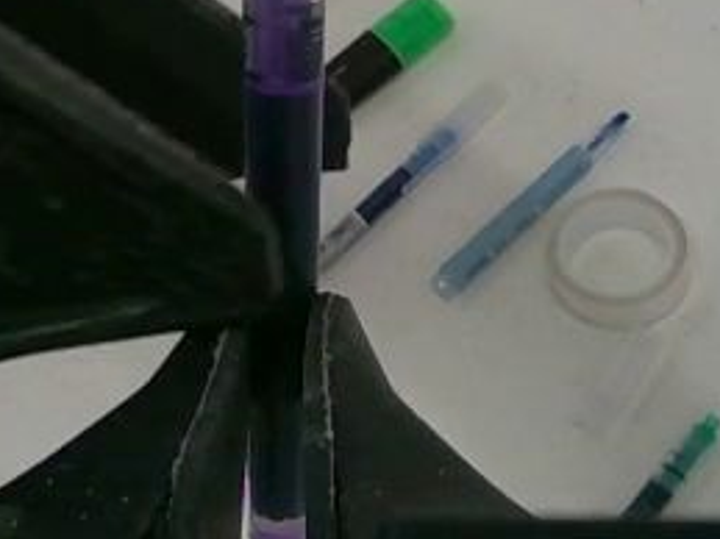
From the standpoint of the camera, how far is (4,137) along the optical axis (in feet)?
0.375

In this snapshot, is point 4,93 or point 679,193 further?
point 679,193

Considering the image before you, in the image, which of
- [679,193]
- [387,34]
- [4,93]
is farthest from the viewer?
[387,34]

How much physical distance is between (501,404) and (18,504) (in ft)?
1.100

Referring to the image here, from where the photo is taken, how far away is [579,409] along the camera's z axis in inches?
15.51

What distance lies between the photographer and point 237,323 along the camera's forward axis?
127 mm

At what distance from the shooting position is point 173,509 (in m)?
0.084

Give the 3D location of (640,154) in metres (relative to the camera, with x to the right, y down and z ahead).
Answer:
(0.112, -0.047, 0.438)

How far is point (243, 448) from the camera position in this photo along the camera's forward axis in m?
0.145

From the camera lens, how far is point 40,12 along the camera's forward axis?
0.592 ft

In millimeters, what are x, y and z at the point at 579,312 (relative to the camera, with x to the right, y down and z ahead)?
(81, 16, 408)

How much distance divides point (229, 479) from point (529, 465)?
27.6cm

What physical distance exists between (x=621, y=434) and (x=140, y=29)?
0.259m

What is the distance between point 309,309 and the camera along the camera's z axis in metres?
0.138

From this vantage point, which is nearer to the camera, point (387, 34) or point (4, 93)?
point (4, 93)

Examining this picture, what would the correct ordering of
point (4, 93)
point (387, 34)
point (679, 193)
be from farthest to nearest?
point (387, 34), point (679, 193), point (4, 93)

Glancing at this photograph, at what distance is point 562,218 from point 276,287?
30.9 centimetres

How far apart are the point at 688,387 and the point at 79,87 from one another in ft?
1.019

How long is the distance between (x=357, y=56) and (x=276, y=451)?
365 mm

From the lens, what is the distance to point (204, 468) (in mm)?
101

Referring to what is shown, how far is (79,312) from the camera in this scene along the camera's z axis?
0.398 feet

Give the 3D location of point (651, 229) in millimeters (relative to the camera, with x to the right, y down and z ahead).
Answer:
(109, -15, 410)

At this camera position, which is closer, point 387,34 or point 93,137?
point 93,137
